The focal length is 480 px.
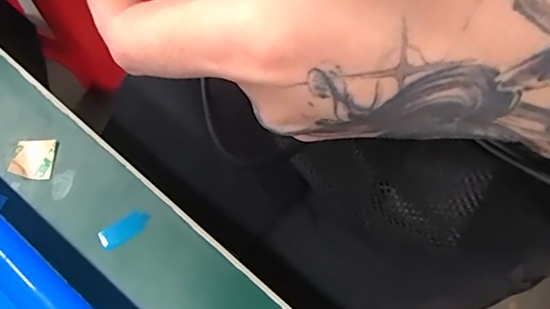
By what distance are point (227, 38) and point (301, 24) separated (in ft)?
0.057

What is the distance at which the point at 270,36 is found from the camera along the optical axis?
4.22 inches

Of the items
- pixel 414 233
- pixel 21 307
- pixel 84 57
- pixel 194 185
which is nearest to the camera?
pixel 21 307

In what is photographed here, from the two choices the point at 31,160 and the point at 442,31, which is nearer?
the point at 442,31

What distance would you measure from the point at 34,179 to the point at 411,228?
20.7 centimetres

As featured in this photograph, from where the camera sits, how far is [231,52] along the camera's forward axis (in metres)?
0.112

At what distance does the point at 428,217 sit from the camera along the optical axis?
0.277 metres

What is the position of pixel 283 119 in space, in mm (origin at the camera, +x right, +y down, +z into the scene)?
(2, -9, 130)

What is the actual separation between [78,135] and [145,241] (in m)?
0.050

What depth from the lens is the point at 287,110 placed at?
12.5cm

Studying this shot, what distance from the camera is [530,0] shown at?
0.106m

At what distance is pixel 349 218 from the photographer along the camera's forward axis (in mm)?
312

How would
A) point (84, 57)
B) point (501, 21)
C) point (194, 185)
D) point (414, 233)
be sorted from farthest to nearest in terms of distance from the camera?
point (84, 57), point (194, 185), point (414, 233), point (501, 21)

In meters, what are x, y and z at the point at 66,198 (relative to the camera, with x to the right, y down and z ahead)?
(-0.074, 0.016, 0.166)

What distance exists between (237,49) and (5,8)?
0.724 meters

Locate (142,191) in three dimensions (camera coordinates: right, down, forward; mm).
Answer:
(-46, 13, 166)

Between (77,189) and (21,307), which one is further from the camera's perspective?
(77,189)

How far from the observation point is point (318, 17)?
10.6cm

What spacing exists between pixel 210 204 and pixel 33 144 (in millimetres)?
167

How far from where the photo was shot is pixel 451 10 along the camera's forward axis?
4.23 inches

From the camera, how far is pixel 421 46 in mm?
109

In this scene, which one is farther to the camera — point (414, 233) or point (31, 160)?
point (414, 233)

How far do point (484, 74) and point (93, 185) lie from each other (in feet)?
0.421
